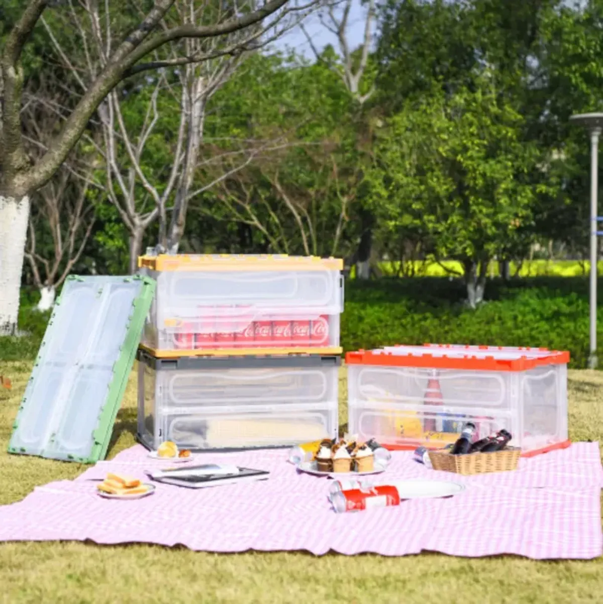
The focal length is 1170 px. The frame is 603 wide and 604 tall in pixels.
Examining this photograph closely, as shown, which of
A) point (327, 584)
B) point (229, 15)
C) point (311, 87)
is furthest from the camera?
point (311, 87)

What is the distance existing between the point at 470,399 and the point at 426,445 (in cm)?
49

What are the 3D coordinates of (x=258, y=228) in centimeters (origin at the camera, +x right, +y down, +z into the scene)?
(-127, -215, 3422)

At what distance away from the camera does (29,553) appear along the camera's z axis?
5.75 m

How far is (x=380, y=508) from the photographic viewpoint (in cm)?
681

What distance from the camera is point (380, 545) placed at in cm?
586

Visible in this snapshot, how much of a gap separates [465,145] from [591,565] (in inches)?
806

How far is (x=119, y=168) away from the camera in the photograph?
1117 inches

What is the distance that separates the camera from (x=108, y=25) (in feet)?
62.7

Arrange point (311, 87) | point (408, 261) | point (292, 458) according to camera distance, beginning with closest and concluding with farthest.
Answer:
point (292, 458), point (311, 87), point (408, 261)

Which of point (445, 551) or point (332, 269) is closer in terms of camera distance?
point (445, 551)

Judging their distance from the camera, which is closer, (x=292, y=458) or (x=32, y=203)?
(x=292, y=458)

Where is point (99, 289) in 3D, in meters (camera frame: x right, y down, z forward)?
(-1.65, -0.10, 9.55)

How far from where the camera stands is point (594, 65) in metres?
24.8

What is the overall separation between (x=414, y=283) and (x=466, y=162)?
6.77 metres

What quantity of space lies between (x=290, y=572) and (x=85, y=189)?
2191 cm

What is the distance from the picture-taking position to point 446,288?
97.1ft

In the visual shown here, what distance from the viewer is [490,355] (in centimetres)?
930

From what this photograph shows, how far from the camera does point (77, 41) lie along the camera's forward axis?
2450 cm

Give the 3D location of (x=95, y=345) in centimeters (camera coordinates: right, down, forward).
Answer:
(-160, 34, 911)

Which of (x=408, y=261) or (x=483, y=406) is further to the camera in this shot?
(x=408, y=261)

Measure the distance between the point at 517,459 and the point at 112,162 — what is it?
45.5 feet

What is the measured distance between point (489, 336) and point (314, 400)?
763 centimetres
